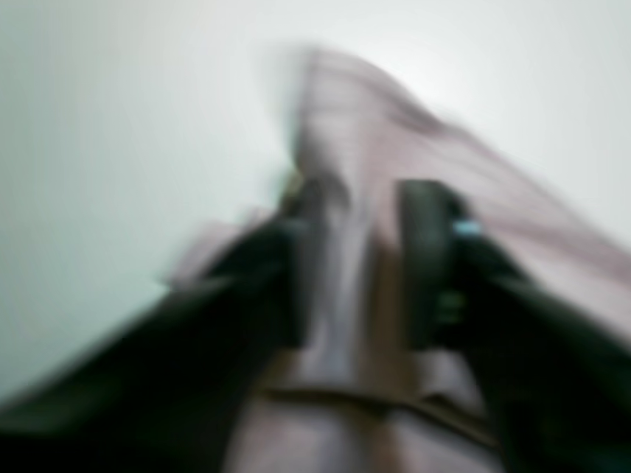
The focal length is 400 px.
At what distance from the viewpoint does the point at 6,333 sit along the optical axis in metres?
0.170

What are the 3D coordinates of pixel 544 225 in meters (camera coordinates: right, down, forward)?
(0.098, -0.005, 0.161)

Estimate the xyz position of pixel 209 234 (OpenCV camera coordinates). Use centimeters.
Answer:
(-4.3, -0.1, 17.2)

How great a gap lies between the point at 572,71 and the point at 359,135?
0.111m

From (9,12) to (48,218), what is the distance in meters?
0.099

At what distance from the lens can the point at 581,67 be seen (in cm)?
17.7

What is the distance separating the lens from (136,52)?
18.9 centimetres

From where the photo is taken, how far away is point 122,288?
0.560ft

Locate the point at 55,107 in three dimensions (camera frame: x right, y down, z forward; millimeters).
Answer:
(-111, -56, 186)

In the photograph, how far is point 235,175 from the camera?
17.7 cm

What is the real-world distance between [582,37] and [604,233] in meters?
0.100

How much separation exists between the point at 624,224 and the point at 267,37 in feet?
0.603

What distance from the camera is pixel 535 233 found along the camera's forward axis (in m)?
0.160

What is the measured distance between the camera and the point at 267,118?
18.1cm

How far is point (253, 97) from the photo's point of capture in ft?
0.601

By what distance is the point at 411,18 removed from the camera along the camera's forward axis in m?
0.187

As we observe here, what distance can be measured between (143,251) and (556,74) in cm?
20.3

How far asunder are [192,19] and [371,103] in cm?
9.2
